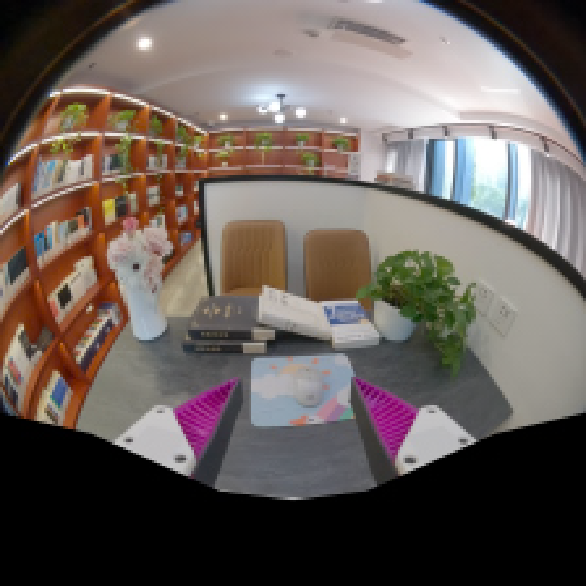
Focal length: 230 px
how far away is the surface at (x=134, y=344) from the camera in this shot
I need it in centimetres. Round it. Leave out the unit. 57
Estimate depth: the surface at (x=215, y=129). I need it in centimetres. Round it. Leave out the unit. 357
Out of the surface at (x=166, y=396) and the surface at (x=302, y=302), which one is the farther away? surface at (x=302, y=302)
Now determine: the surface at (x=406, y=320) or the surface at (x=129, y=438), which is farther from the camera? surface at (x=406, y=320)
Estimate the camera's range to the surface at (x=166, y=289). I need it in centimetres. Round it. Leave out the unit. 254
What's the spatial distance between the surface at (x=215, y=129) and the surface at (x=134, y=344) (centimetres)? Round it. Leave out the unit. 471
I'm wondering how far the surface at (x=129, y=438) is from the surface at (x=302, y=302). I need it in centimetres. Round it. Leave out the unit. 66
